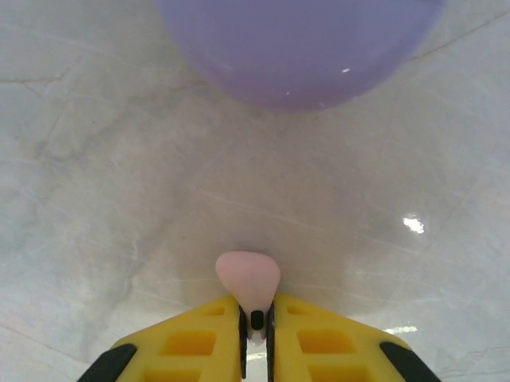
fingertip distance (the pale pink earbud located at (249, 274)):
1.6cm
